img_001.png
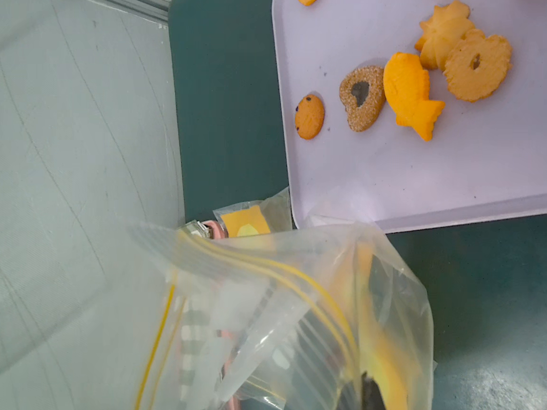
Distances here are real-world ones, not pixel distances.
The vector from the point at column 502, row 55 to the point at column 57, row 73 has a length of 660 mm.
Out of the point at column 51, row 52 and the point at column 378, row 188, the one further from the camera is the point at column 51, row 52.
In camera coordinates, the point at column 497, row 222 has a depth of 179 mm.
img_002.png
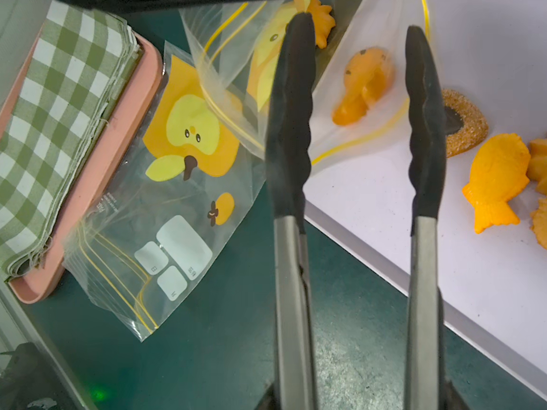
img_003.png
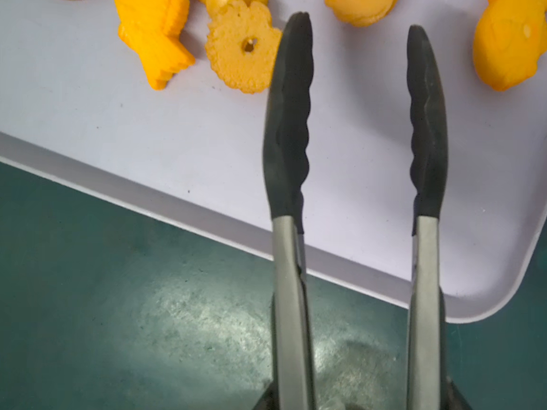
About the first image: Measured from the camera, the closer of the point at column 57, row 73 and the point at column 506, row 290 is the point at column 506, row 290.
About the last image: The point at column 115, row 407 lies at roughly 226 mm from the camera.
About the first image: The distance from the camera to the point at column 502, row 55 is 172 mm.
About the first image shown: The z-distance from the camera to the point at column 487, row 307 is 183 mm.
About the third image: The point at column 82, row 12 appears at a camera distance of 213 mm.
